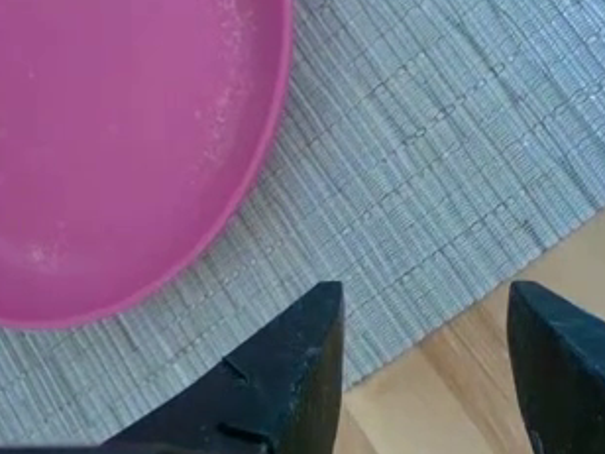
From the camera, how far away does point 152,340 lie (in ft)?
0.793

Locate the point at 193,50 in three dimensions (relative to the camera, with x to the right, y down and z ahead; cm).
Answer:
(-3.7, -6.2, 22.7)

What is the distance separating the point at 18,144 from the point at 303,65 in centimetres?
11.7

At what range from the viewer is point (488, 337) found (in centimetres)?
19.6

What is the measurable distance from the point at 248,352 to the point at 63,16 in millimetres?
208

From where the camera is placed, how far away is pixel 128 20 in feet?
0.775

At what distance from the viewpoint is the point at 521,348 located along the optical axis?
0.098 meters

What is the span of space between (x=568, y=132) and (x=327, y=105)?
7.8 centimetres

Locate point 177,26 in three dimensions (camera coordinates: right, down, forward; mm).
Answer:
(-43, -70, 229)

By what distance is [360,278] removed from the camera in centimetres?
21.1

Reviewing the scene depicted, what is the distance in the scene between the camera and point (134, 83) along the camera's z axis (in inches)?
9.29

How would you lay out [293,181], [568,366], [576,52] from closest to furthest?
[568,366] → [576,52] → [293,181]

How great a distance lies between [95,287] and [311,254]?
0.076m

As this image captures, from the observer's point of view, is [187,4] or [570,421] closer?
[570,421]

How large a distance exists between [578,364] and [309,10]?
0.167 metres

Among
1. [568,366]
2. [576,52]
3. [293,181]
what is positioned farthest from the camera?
[293,181]

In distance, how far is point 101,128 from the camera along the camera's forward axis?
0.794 feet

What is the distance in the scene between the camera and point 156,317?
241 millimetres

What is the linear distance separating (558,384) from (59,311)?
0.184 meters

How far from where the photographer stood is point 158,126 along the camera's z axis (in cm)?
23.3

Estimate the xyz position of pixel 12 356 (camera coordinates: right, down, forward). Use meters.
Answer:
(-0.112, 0.051, 0.267)

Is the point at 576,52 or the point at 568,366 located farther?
the point at 576,52

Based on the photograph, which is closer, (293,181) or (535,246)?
(535,246)
